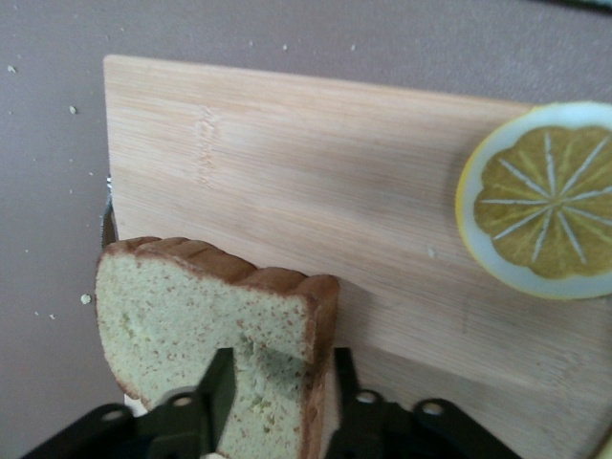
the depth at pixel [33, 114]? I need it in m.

Close to 0.246 metres.

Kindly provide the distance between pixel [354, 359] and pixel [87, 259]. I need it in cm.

About 20.7 centimetres.

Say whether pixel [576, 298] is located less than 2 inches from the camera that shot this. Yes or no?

no

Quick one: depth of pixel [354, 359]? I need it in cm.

It's 16.0 centimetres away.

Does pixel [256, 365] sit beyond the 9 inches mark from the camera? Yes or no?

no

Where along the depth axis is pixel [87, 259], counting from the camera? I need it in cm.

The depth is 26.1 centimetres.

